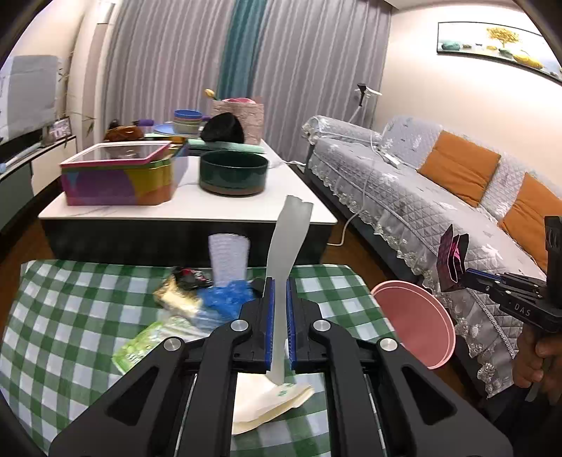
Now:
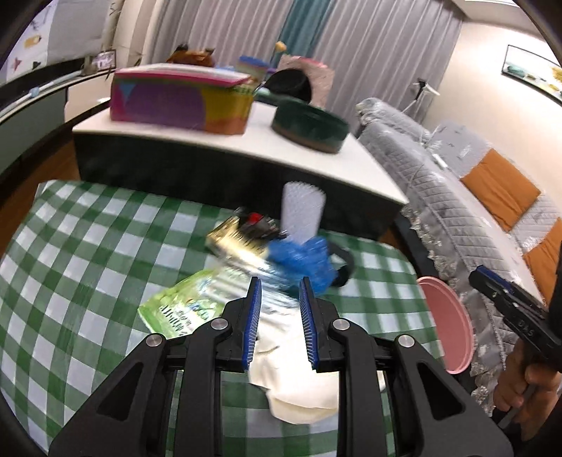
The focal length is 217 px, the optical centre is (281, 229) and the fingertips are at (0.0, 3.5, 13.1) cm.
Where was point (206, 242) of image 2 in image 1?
[154, 298]
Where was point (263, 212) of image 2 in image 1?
[199, 264]
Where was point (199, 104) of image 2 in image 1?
[128, 183]
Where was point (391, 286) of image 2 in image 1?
[336, 304]
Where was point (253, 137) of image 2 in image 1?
[179, 200]
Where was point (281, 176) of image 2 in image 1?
[210, 229]
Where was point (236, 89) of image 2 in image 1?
[153, 164]
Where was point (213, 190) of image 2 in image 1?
[160, 251]
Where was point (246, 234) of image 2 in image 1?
[182, 288]
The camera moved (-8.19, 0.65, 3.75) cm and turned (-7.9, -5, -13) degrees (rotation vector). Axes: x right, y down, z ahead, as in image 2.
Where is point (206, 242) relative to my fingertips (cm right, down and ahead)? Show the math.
In image 1: (154, 298)
Lens distortion: too large to triangulate
Depth by eye ~ 24.9 cm
Right of the camera ~ -9.0 cm
Down from the camera ~ 1.5 cm
Offset = (right, down, depth) - fingertips = (-9.0, 1.5, 24.9) - (0.0, 3.5, 13.1) = (-9.0, -2.0, 11.8) cm
Would the fingertips close on that exact spot? no
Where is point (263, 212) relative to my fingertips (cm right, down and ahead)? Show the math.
In image 1: (199, 264)
Lens distortion: too large to triangulate
Depth by eye ~ 32.6 cm
Right of the camera = (x - centre x) * depth / focal length = (263 - 281) * 32.6 / 217 = -2.7 cm
Down from the camera = (y - centre y) * depth / focal length = (212 - 229) * 32.6 / 217 = -2.6 cm
Offset = (right, down, depth) - fingertips = (-2.7, -2.6, 32.6) - (0.0, 3.5, 13.1) = (-2.7, -6.1, 19.5) cm
Would the fingertips close on that exact spot? no
